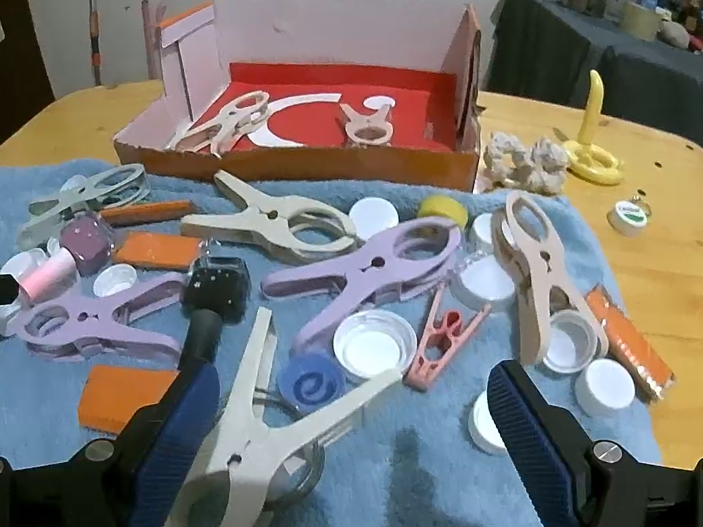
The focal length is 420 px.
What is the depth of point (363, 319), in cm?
20.7
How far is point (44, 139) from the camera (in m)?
0.421
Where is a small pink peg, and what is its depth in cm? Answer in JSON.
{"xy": [442, 337], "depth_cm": 20.2}
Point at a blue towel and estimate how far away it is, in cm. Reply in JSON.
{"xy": [36, 405], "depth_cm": 17.3}
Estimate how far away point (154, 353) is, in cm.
19.6
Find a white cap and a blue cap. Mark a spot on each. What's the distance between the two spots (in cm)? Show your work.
White cap: pixel (375, 344), depth ≈ 19.9 cm
Blue cap: pixel (312, 379), depth ≈ 19.5 cm
Difference in the image plane ≈ 3.5 cm
Depth difference = 19.9 - 19.5 = 0.4 cm
Straight-line distance = √(difference in the image plane² + depth difference²) = √(3.5² + 0.4²) = 3.5 cm
